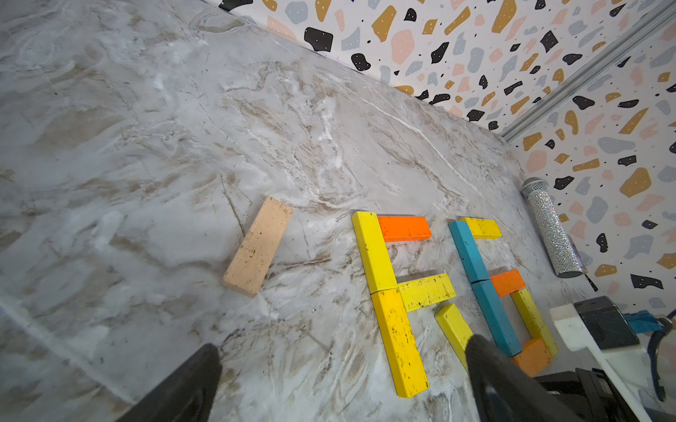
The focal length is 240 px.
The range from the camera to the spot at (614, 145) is 57 centimetres.
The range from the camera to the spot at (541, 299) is 41 centimetres.
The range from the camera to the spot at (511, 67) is 58 centimetres.
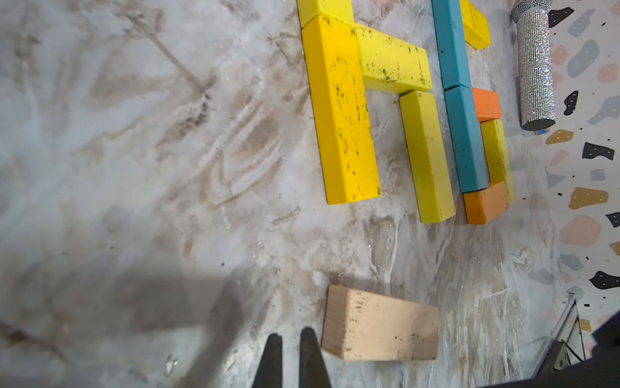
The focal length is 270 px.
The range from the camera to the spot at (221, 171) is 10 centimetres.
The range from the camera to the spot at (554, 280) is 50 centimetres.
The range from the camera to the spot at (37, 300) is 6 centimetres.
